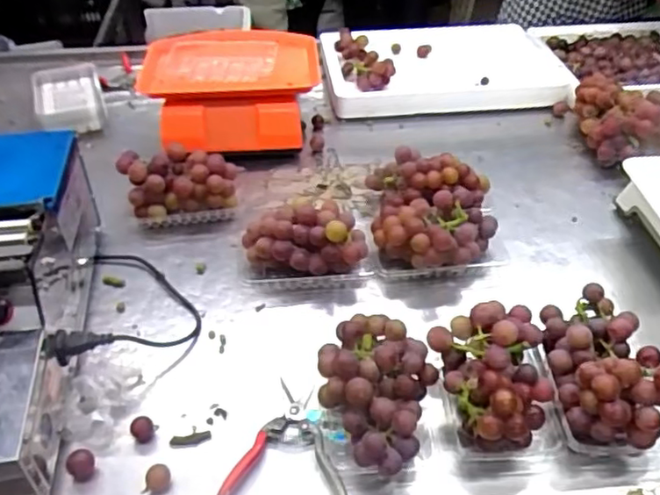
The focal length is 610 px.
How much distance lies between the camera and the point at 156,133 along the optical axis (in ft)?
3.593

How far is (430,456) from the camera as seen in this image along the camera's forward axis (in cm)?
61.8

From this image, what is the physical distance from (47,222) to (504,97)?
0.825 meters

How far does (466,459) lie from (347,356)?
0.160 m

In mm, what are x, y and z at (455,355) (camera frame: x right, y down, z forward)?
(140, 120, 685)

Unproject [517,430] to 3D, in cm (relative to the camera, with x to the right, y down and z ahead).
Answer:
(18.0, 17.6, 58.7)

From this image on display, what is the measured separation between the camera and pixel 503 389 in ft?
1.948

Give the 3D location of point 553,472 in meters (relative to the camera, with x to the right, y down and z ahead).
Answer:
(0.227, 0.228, 0.621)

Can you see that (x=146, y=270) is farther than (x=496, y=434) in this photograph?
Yes

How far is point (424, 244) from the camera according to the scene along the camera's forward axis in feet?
2.575

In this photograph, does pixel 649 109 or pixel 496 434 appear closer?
pixel 496 434

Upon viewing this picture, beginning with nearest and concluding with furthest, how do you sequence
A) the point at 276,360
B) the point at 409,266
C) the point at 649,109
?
the point at 276,360 → the point at 409,266 → the point at 649,109

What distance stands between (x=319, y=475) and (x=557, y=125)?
82.1cm

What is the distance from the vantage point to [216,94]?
0.985 m

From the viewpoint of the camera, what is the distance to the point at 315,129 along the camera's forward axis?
1.112 meters

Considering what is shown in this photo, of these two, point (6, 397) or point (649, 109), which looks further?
point (649, 109)

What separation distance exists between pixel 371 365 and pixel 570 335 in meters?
0.225

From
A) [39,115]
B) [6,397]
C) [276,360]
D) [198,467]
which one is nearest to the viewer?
[6,397]

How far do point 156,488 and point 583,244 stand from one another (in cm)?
64.2

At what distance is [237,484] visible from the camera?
23.78 inches

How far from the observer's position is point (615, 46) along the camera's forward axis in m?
1.252

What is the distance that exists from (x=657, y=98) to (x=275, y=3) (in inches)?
70.61

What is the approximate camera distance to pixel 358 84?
46.56 inches
